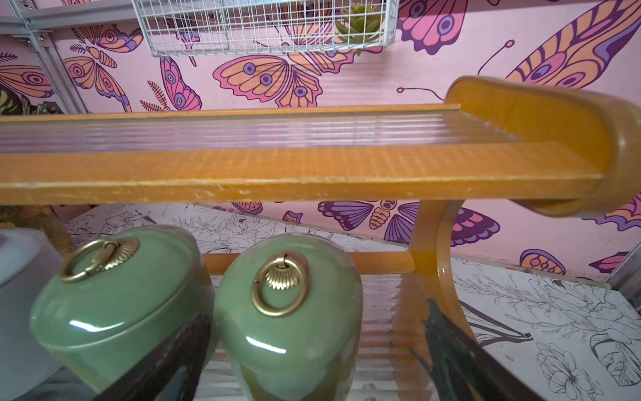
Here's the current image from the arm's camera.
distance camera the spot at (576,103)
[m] Roughly 0.077 m.
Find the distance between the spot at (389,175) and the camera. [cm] The spot at (389,175) sits about 7.2 cm away.
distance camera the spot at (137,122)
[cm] The depth is 14.0 cm.
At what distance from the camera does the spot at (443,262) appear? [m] Maybe 0.172 m.
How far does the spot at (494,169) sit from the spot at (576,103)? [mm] Around 38 mm.
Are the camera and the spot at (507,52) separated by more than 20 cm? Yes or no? yes
